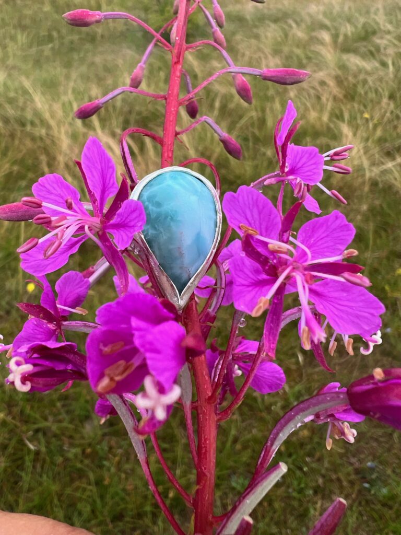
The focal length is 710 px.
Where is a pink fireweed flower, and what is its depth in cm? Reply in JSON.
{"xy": [297, 270], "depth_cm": 12.7}
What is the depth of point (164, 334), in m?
0.11
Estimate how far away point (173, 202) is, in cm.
12.7
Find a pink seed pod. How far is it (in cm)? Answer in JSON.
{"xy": [285, 76], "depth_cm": 15.3}
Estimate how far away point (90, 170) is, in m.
0.13
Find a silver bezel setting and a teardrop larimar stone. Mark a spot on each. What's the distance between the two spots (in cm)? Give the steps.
Silver bezel setting: pixel (152, 259), depth ≈ 12.8 cm
Teardrop larimar stone: pixel (179, 223), depth ≈ 12.7 cm
Difference across the image ≈ 0.8 cm
Depth difference = 12.8 − 12.7 = 0.1 cm
Total distance = √(difference across the image² + depth difference²) = √(0.8² + 0.1²) = 0.8 cm
